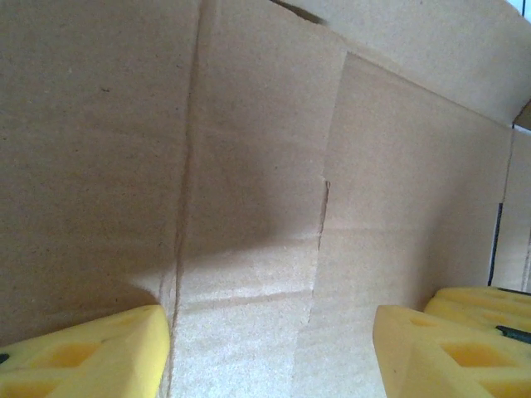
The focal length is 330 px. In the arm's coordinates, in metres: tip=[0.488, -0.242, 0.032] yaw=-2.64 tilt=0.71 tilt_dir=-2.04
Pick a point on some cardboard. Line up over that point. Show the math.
Cardboard: at (231, 163)
Spot straight below the gripper: (231, 297)
Offset right in the picture: about 0.000 m
Offset up in the picture: about 0.046 m
Picture right, in the arm's axes = (cos(yaw), sin(yaw)) = (cos(-2.64), sin(-2.64)) = (-0.877, -0.481)
Picture up, in the arm's axes = (-sin(yaw), cos(yaw)) = (0.481, -0.877)
Move = offset right * picture right + offset up * picture up = 0.000 * (-0.877, -0.481) + 0.046 * (0.481, -0.877) = (0.022, -0.040) m
Goal = tip + move = (0.488, -0.242) + (0.022, -0.040) = (0.510, -0.282) m
Length of the move = sqrt(0.022^2 + (-0.040)^2) = 0.046 m
Lined up already (within 0.02 m)? 0.046 >= 0.02, so no
